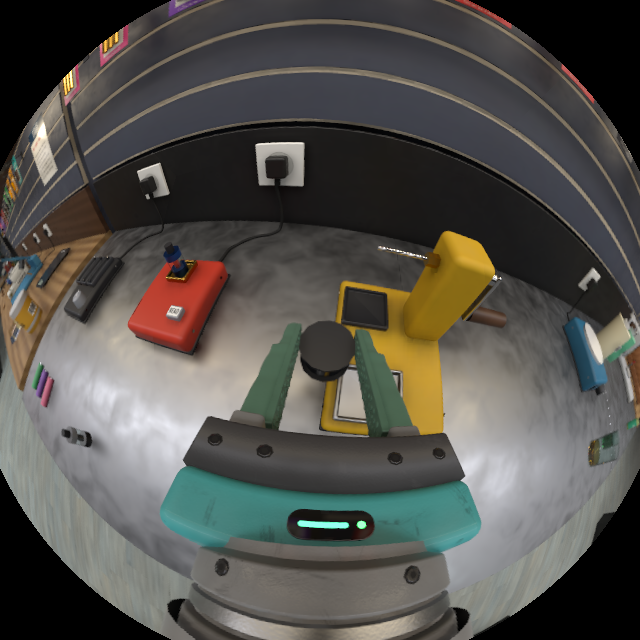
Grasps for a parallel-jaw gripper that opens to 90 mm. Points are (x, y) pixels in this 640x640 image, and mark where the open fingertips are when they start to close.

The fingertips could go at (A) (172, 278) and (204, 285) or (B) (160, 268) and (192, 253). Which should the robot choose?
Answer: B

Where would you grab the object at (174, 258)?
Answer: [[159, 274], [194, 251]]

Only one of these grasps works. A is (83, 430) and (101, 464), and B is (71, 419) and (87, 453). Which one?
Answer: B

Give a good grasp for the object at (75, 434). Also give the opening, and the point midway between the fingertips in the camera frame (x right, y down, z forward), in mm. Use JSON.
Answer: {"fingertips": [[78, 422], [78, 452]], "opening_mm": 46, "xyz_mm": [-345, 167, 122]}

